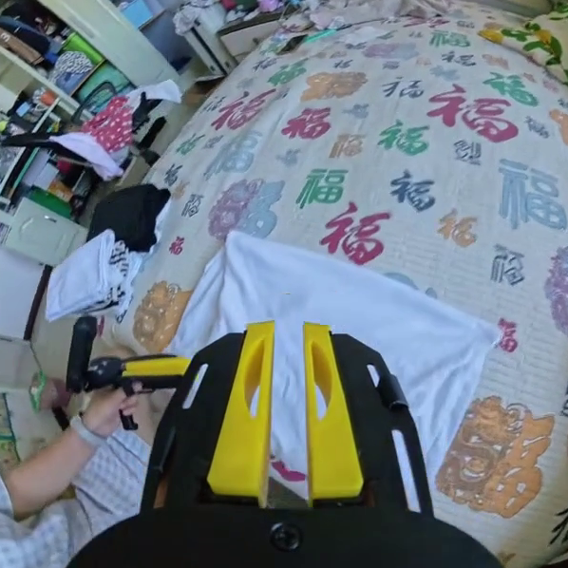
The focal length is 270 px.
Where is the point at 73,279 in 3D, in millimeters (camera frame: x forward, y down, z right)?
(504, -30, -479)

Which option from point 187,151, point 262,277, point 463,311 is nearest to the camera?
point 463,311

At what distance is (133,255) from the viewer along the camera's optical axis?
1.854 feet

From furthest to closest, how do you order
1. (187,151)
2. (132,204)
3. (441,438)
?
(187,151) > (132,204) > (441,438)

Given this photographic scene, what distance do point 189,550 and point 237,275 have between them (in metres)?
0.408

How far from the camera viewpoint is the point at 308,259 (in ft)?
1.302

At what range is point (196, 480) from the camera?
52 millimetres

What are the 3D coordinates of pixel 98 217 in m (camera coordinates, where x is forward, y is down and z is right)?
(0.584, -0.185, -0.468)

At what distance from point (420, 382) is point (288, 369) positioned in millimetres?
174

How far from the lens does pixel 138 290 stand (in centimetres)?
54.0

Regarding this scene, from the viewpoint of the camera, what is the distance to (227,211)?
0.510 meters

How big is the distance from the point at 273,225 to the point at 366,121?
0.287 metres

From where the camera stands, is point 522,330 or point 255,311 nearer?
point 522,330

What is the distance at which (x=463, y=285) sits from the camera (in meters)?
0.301

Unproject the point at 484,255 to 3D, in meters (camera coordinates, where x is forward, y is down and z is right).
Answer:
(0.302, -0.050, 0.270)

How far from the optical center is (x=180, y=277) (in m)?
0.499

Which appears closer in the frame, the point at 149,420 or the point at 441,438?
the point at 441,438

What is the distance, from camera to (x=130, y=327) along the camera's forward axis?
0.508 m

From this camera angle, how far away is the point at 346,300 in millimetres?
352

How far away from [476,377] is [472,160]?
34.2 centimetres

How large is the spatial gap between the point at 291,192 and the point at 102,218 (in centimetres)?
47.2

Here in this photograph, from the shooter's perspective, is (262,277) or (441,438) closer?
(441,438)

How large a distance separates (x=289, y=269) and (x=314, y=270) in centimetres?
4.1
